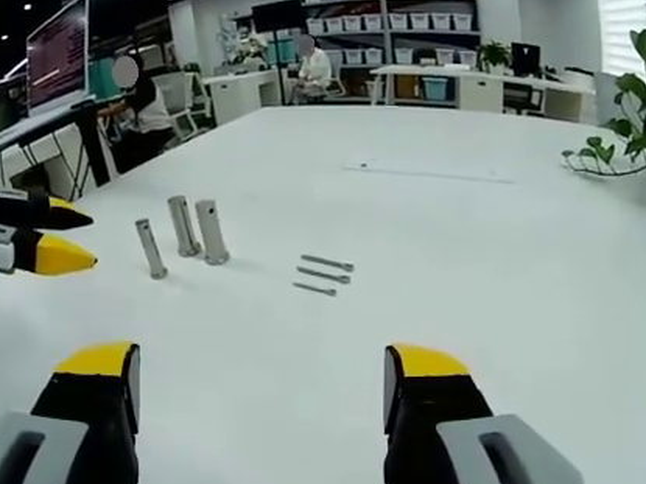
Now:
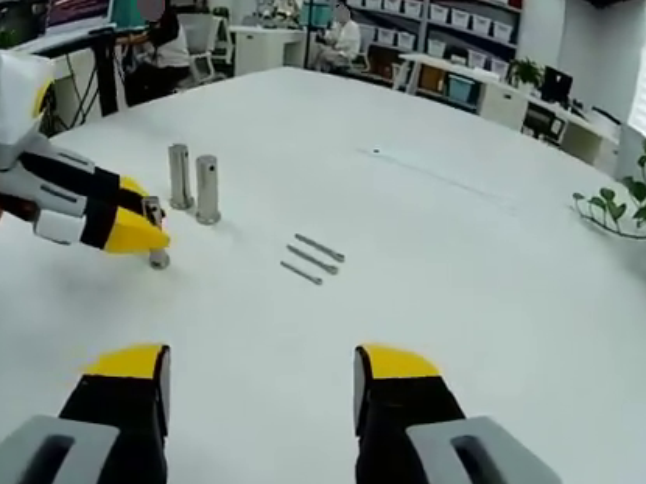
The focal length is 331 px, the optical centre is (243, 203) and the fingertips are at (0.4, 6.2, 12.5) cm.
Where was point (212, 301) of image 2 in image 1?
[233, 330]
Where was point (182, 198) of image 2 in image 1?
[189, 245]
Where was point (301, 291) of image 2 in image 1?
[315, 306]
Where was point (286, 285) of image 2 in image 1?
[300, 303]
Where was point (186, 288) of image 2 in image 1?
[200, 322]
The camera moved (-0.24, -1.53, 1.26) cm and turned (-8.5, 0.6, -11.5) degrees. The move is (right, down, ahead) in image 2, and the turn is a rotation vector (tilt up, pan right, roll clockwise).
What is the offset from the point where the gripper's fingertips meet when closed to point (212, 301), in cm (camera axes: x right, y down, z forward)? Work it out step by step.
Same point in image 1: (233, 330)
Lens distortion: too large to triangulate
Depth by eye ≈ 24.0 cm
Right of the camera ≈ -2.4 cm
Down from the camera ≈ 7.3 cm
Offset = (right, down, depth) - fingertips = (-2.4, 7.3, 24.0) - (0.4, 6.2, 12.5) = (-2.8, 1.1, 11.5) cm
Between the fingers? no
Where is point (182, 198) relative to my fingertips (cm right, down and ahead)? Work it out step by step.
Same point in image 1: (189, 245)
Lens distortion: small
With the camera's turn undone = (189, 245) rotated by (8.5, -0.6, 11.5) degrees = (183, 184)
Shift in y = 184 - 198 = -14 px
Pixels from centre = 184 - 203 = -19 px
Depth = (focal length · move down - pixels from centre · move ahead) / shift = (331 · (-1.53) - (-19) · 1.26) / (-14) = (-506.43 - (-23.94)) / (-14) = -482.49 / (-14) = 34.5 cm
Right of the camera = (x - centre x) · depth / focal length = (182 - 243) · 34.5 / 331 = -6.4 cm
Down from the camera = (y - centre y) · depth / focal length = (198 - 203) · 34.5 / 331 = -0.5 cm
Offset = (right, down, depth) - fingertips = (-6.4, -0.5, 34.5) - (0.4, 6.2, 12.5) = (-6.8, -6.7, 22.0) cm
Between the fingers? no
